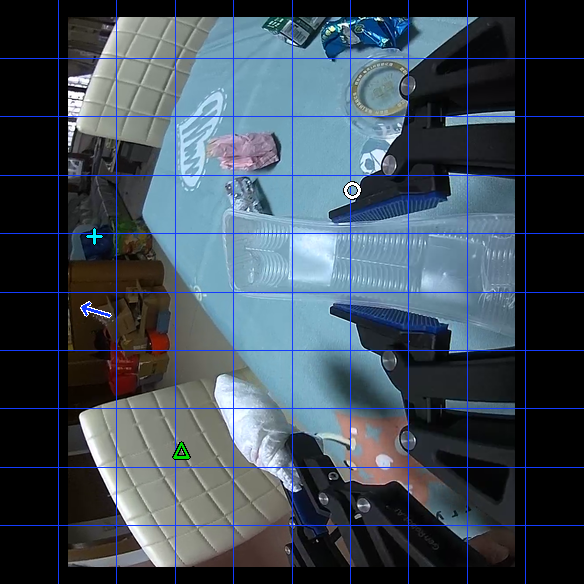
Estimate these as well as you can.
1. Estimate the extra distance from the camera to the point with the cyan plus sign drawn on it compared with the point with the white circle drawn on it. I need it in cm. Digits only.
185.1
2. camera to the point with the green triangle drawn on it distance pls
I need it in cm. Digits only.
45.5
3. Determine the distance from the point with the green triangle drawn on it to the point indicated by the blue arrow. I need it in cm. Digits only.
196.6
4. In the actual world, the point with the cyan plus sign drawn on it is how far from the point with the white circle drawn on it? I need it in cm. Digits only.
271.0
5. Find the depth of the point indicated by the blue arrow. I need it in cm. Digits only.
173.8
